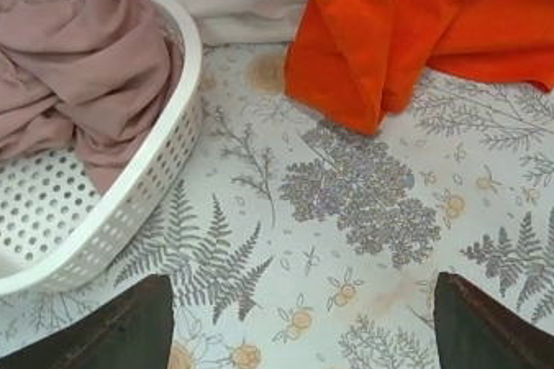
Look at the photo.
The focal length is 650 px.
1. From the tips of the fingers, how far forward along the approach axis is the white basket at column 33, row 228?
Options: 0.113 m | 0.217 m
0.217 m
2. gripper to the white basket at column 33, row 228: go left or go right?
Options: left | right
left
